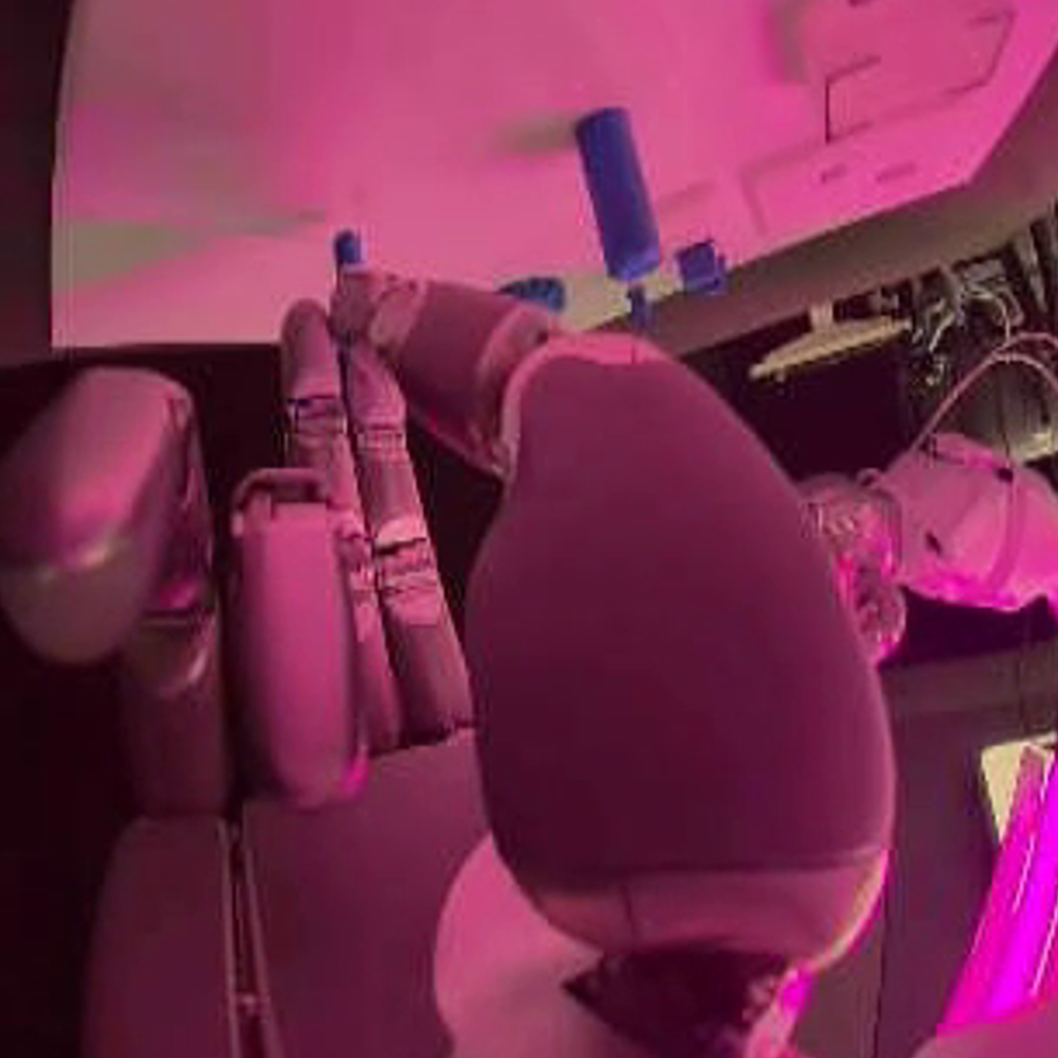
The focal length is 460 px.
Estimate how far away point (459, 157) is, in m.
0.134
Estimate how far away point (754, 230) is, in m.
0.234
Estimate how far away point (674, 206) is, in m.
0.193
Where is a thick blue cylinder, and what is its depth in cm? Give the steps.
Position in the image: (629, 234)
Edges: (600, 113), (638, 276)
Span in pixels = √((638 - 600)² + (276 - 113)²) = 167 px
Actual span ≈ 3.9 cm
Distance = focal length × actual span / span in pixels = 460 × 3.9 / 167 = 10.7 cm
